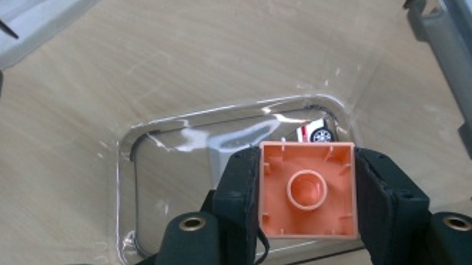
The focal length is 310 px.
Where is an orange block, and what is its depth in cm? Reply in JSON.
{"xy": [303, 177], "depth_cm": 10.4}
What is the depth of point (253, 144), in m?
0.255
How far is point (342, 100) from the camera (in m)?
0.271
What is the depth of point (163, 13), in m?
0.305
